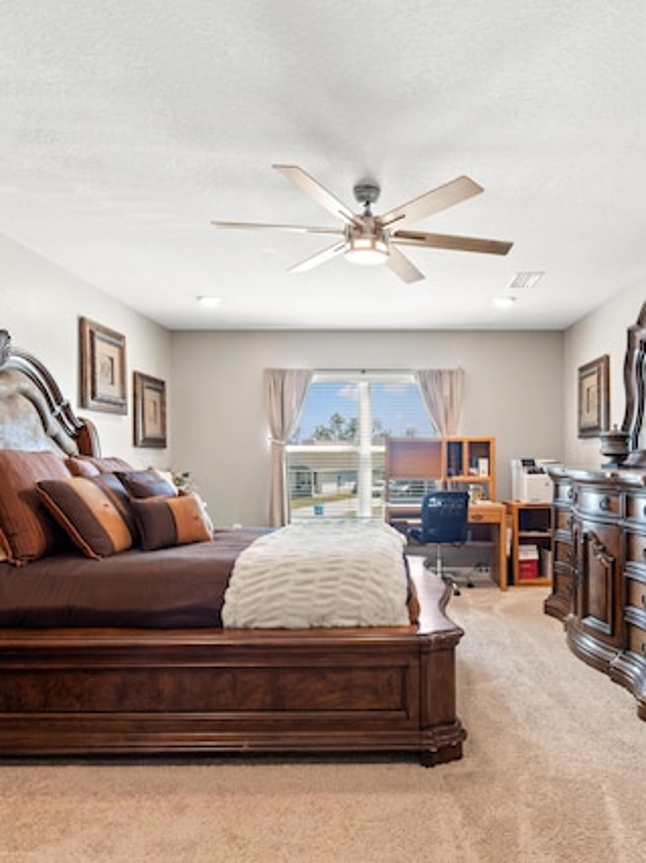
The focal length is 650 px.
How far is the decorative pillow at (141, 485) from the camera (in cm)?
356.6
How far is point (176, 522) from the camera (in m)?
3.184
